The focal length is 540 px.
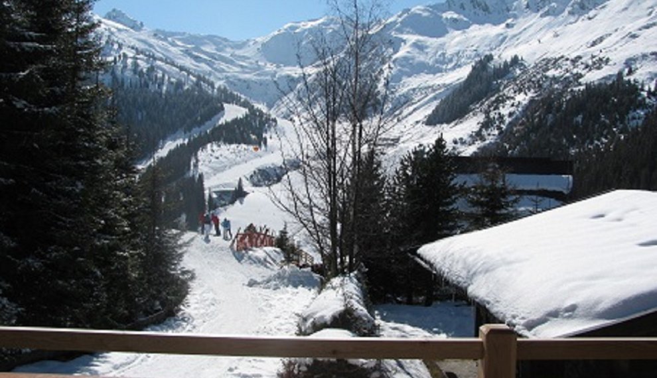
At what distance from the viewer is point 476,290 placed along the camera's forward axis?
22.5ft

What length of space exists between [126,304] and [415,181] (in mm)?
12904

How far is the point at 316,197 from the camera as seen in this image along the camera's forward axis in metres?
16.5

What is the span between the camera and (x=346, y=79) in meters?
13.9

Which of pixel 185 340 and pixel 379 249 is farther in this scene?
pixel 379 249

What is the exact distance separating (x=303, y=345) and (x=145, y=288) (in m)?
19.1

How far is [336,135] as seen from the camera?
1399 centimetres

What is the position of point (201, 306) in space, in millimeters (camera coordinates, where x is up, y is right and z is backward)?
(-4665, -5033, -21438)

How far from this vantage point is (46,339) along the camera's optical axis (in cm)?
273

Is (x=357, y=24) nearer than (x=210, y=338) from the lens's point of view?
No

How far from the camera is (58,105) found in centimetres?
1142

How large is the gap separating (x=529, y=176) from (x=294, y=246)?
22900mm

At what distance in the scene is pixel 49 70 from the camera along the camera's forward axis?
11.5 meters

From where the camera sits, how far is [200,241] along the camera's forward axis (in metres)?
37.0

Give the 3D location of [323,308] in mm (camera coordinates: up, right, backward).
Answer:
(-2154, -90, -9789)

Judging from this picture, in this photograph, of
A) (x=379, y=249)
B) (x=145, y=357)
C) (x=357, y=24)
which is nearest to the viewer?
(x=145, y=357)

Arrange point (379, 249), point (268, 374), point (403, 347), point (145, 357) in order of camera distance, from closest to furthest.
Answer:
1. point (403, 347)
2. point (268, 374)
3. point (145, 357)
4. point (379, 249)

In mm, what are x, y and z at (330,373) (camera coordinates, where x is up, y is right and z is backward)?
(-2537, 23, -7430)

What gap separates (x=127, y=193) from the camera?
18.6 metres

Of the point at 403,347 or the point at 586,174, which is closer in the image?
the point at 403,347

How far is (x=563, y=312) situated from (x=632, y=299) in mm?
571

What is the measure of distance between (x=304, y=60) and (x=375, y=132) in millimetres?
3529

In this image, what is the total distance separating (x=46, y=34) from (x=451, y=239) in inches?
377
